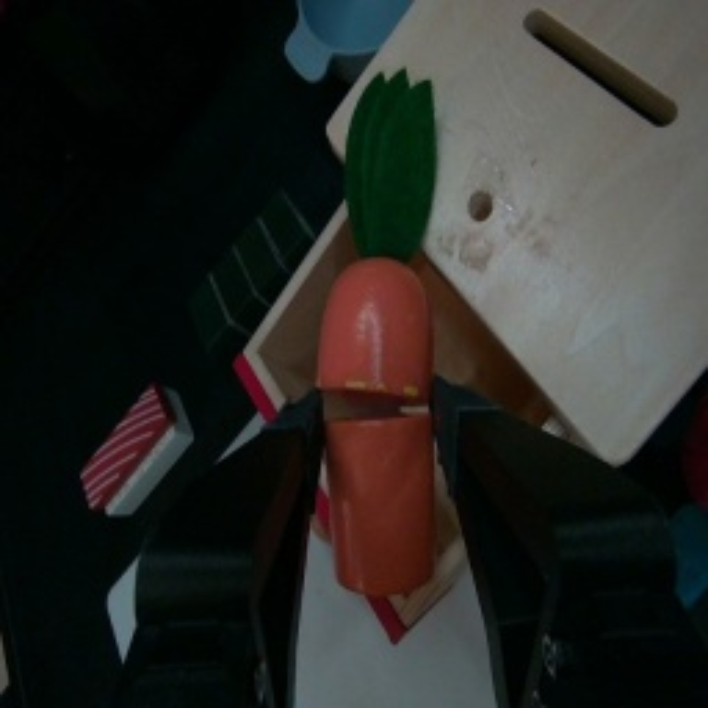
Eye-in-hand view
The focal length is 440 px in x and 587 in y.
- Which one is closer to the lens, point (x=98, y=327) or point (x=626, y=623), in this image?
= point (x=626, y=623)
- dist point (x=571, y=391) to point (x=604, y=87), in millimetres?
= 85
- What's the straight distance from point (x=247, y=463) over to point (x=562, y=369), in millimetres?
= 97
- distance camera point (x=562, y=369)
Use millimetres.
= 134
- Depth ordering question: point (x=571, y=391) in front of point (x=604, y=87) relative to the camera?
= yes
